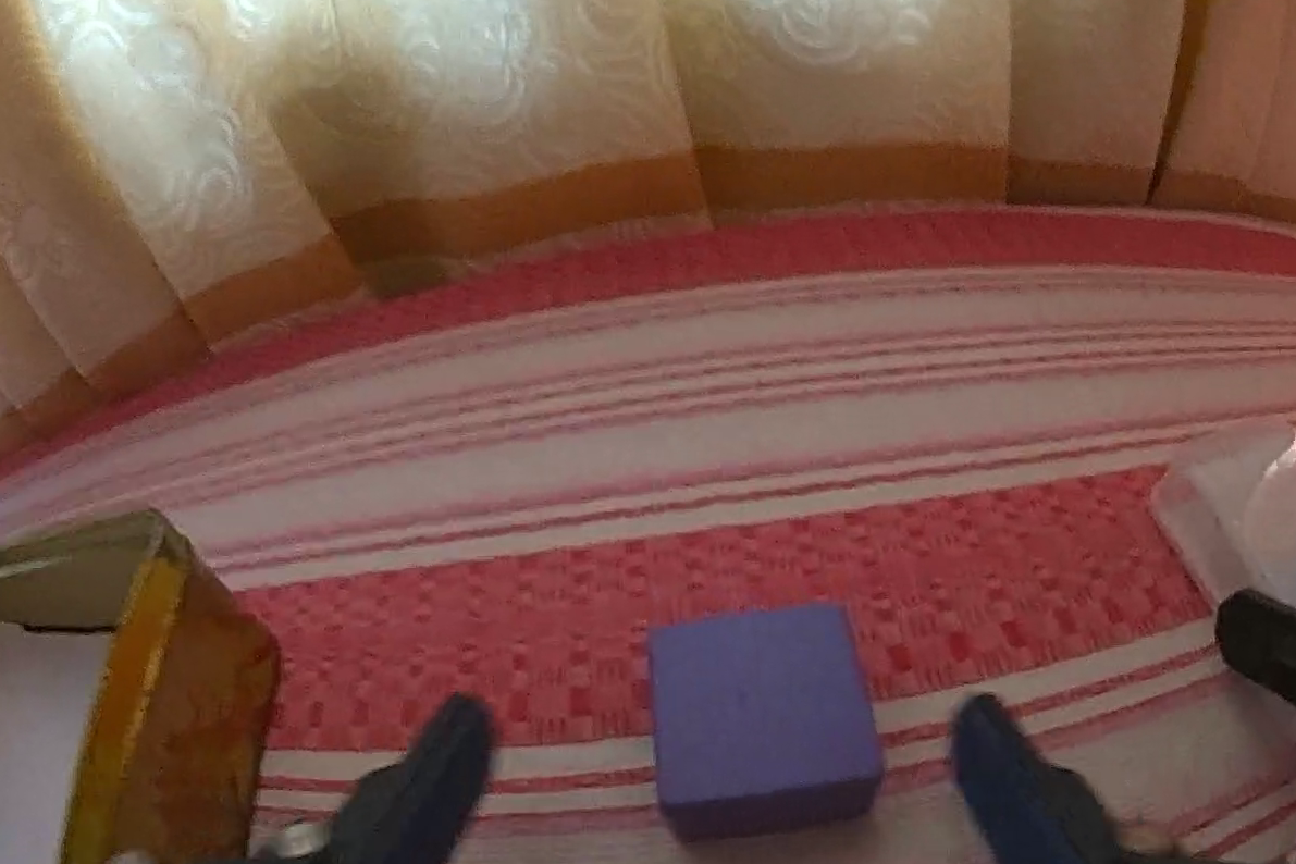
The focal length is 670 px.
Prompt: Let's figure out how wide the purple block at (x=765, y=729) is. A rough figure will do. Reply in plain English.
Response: 37 mm

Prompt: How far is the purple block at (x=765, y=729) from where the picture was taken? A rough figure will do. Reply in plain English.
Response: About 109 mm from the camera.

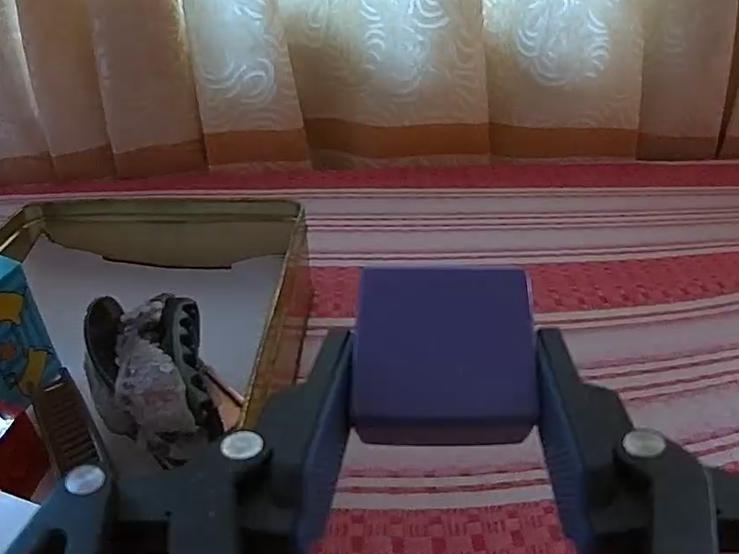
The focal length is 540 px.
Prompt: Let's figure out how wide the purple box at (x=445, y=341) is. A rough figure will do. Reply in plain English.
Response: 37 mm

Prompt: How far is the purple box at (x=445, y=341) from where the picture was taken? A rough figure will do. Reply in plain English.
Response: About 107 mm from the camera.

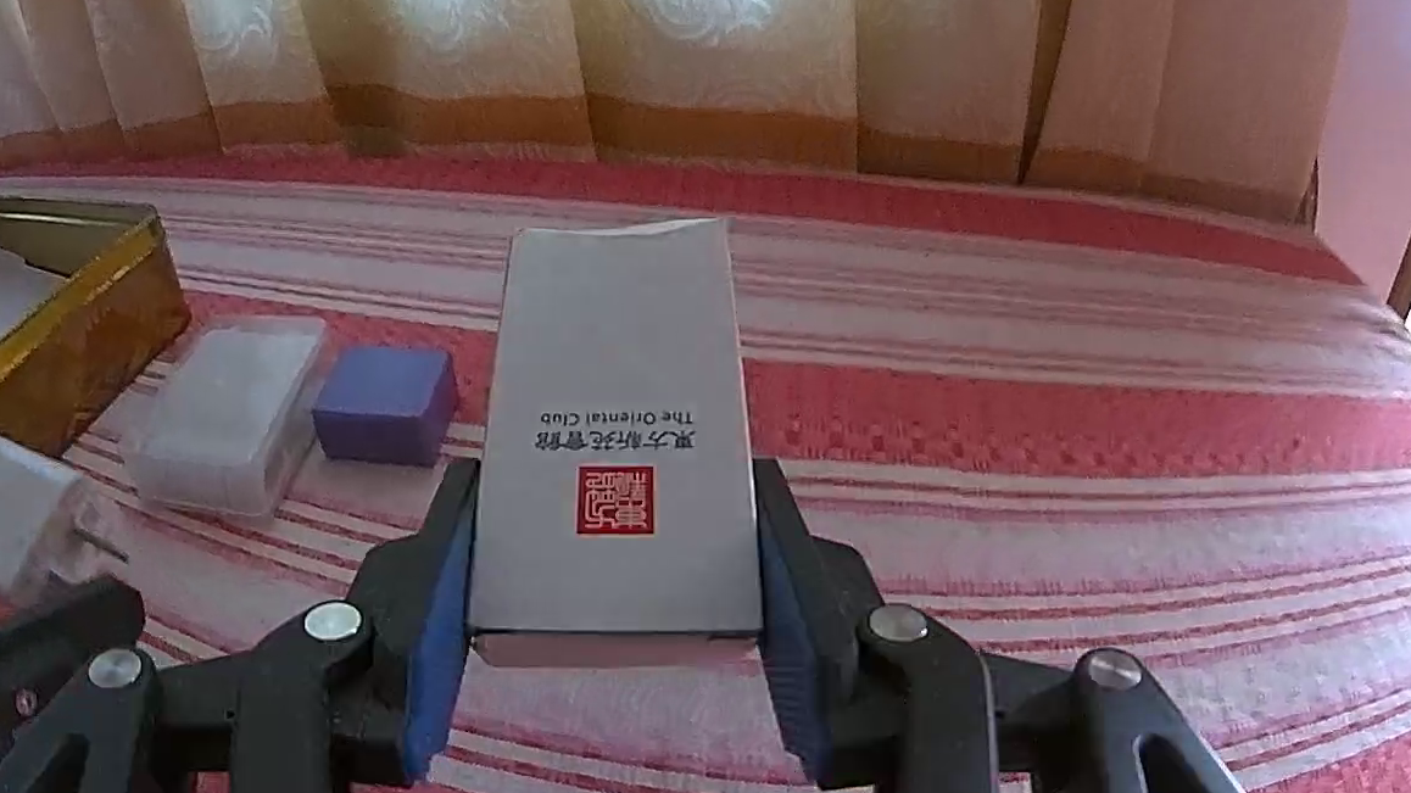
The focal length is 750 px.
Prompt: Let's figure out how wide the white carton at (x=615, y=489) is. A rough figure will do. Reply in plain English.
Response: 39 mm

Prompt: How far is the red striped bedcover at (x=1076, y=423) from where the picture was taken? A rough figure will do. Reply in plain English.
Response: About 226 mm from the camera.

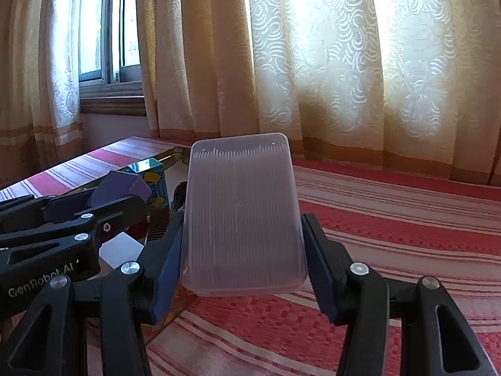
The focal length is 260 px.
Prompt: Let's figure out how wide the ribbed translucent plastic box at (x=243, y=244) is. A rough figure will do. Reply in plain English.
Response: 50 mm

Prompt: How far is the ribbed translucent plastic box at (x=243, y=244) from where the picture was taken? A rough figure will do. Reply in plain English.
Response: About 99 mm from the camera.

